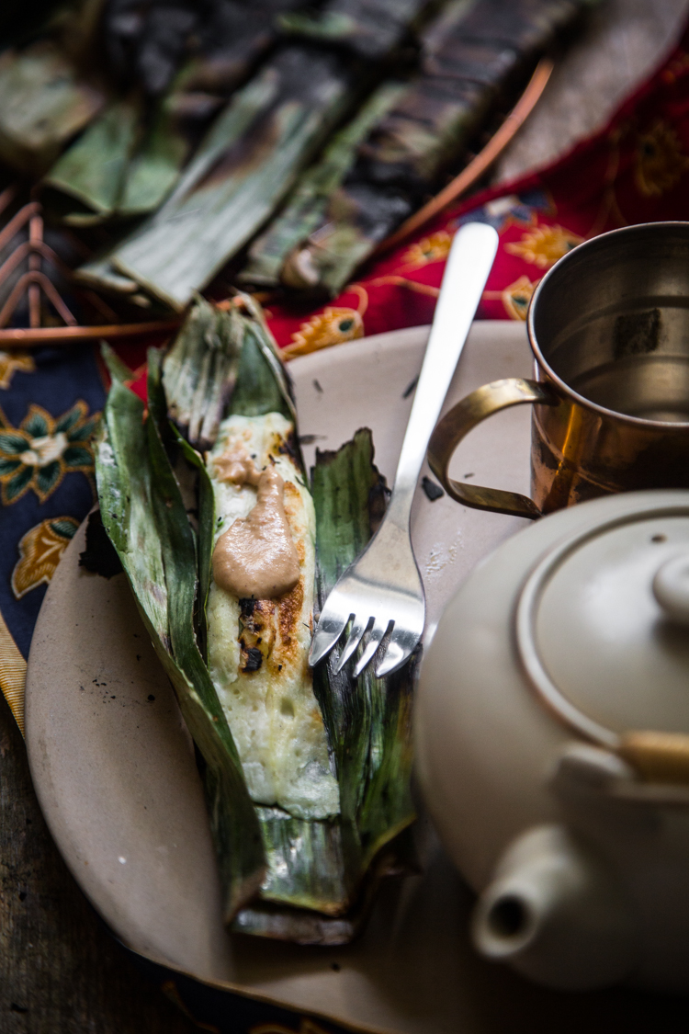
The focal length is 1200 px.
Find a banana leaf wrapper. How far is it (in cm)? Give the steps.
Position in the image: (349, 704)
Edges: (246, 296), (349, 937)
Span in the image = √((349 - 246)² + (937 - 296)²) = 649 px
Physical span ≈ 18.5 cm
Distance = focal length × physical span / span in the image = 1200 × 18.5 / 649 = 34.2 cm
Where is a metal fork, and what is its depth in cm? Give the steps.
Position in the image: (389, 545)
Edges: (355, 672), (480, 222)
Span in the image = √((480 - 355)² + (672 - 222)²) = 467 px
Physical span ≈ 15.0 cm
Distance = focal length × physical span / span in the image = 1200 × 15.0 / 467 = 38.5 cm
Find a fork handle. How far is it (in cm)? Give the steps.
Position in the image: (442, 353)
Edges: (395, 522), (481, 222)
Span in the image = √((481 - 395)² + (522 - 222)²) = 312 px
Physical span ≈ 11.5 cm
Distance = focal length × physical span / span in the image = 1200 × 11.5 / 312 = 44.2 cm
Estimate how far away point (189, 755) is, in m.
0.354
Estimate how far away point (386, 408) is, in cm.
44.7
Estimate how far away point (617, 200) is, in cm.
55.4
